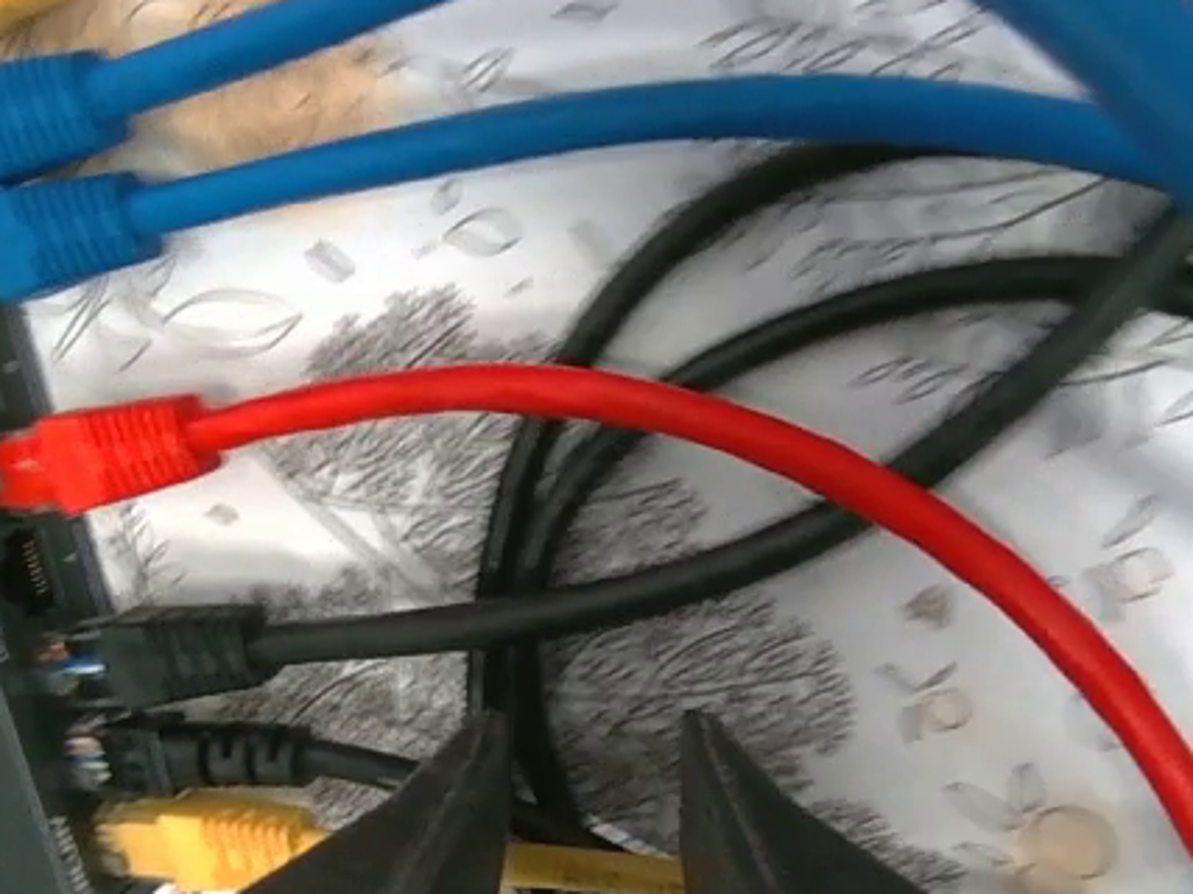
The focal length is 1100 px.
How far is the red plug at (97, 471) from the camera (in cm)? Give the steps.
Real size ~ 1.2 cm
Endpoints: (80, 411), (108, 505)
Size in the image = sqrt((108 - 80)**2 + (505 - 411)**2) = 98 px
Depth = focal length * real size / size in the image = 1100 * 1.2 / 98 = 13.5 cm
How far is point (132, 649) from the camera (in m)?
0.143
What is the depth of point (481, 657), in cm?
15.2
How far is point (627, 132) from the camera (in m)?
0.122
